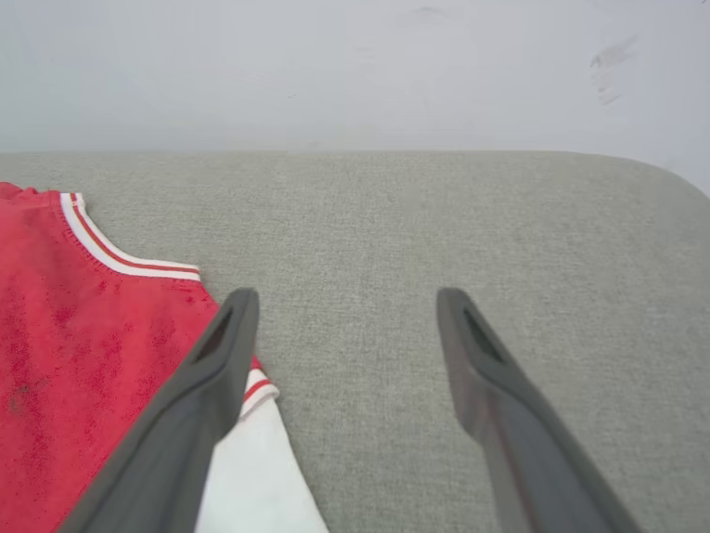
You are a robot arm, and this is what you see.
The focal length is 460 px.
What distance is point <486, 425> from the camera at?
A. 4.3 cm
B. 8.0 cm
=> B. 8.0 cm
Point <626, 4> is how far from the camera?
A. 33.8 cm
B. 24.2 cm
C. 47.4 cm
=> C. 47.4 cm
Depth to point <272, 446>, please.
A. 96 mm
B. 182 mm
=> B. 182 mm
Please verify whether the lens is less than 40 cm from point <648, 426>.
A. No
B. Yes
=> B. Yes
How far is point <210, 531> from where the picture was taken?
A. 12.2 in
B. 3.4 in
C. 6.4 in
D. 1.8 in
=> C. 6.4 in
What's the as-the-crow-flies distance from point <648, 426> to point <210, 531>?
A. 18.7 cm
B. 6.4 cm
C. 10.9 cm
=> A. 18.7 cm
